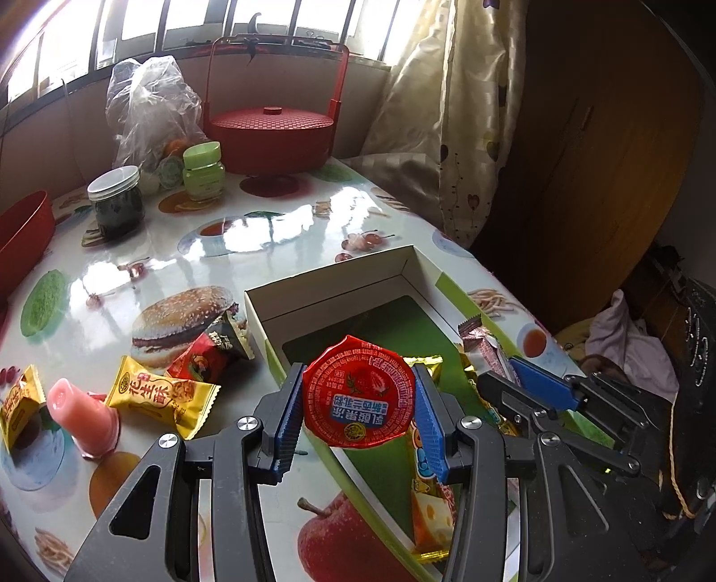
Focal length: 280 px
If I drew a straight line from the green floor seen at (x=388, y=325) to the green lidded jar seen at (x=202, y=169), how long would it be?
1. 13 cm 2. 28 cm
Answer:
2. 28 cm
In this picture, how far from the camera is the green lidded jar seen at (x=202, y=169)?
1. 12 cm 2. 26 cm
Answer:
2. 26 cm
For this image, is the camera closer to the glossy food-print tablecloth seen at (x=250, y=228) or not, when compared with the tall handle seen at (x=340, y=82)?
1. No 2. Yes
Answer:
2. Yes
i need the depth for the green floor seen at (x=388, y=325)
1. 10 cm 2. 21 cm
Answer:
2. 21 cm
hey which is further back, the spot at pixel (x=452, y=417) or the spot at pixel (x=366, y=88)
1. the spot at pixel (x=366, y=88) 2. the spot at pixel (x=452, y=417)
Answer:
1. the spot at pixel (x=366, y=88)
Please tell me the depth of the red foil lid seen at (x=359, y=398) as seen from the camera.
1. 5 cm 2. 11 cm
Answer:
2. 11 cm
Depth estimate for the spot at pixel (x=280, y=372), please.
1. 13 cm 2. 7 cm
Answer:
1. 13 cm
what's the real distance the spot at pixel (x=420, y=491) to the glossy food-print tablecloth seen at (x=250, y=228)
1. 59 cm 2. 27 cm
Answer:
2. 27 cm
